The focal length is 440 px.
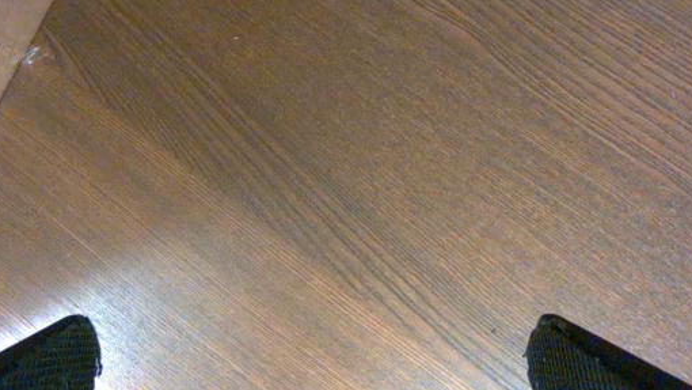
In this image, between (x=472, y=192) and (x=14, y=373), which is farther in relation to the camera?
(x=472, y=192)

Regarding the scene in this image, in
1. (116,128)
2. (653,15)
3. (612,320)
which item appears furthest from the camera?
(116,128)

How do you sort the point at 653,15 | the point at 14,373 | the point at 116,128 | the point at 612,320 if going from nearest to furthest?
the point at 14,373
the point at 653,15
the point at 612,320
the point at 116,128

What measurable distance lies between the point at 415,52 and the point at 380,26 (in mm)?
28

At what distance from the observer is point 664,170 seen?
27.0 centimetres

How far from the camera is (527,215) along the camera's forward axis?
0.925 feet

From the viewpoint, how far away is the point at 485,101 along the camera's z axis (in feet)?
0.910

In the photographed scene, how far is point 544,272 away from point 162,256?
25.9cm

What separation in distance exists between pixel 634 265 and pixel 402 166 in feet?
0.500

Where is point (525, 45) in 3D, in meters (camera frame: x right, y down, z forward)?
(0.109, -0.091, 0.271)

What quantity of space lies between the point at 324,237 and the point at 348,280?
3.3cm

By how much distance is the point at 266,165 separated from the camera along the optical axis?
298mm

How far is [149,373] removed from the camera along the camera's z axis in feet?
1.063

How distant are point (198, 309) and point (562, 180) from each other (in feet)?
0.848

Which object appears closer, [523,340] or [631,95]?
[631,95]

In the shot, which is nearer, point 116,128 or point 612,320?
point 612,320

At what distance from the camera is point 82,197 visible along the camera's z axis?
0.316 m

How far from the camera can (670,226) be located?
0.273 metres

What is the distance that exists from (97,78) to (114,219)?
0.340 ft

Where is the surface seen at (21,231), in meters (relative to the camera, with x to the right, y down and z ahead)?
(-0.252, 0.029, 0.325)

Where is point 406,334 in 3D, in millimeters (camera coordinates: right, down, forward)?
(40, 93, 299)

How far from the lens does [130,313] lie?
1.052 feet

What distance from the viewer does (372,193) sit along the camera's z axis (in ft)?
0.956
